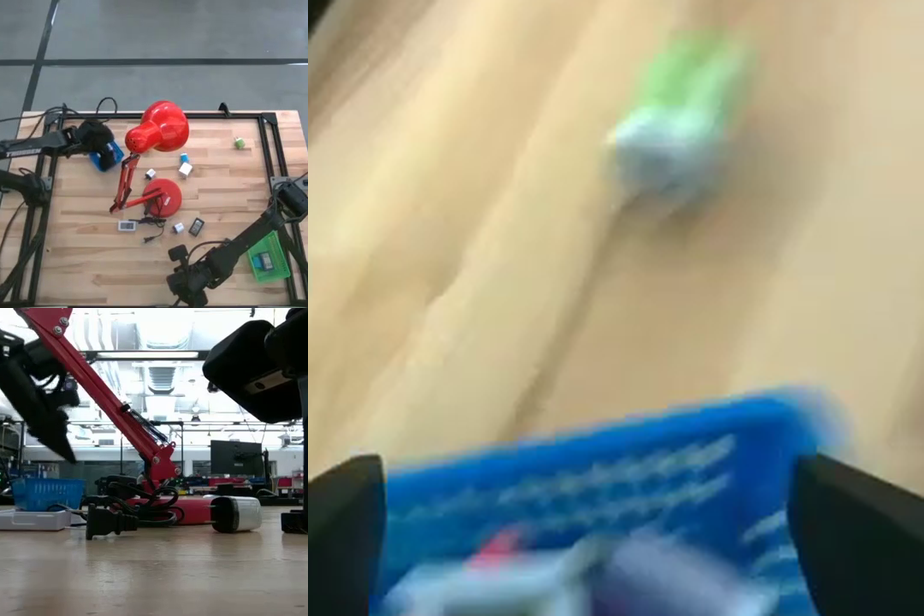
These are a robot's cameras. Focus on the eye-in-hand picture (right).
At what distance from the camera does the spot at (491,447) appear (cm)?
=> Roughly 20.6 cm
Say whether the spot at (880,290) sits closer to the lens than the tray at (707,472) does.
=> No
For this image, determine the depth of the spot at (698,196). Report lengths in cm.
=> Roughly 22.9 cm
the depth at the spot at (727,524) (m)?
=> Roughly 0.182 m
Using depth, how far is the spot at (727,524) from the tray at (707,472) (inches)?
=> Roughly 0.9 in
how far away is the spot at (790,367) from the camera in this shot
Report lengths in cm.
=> Roughly 20.9 cm
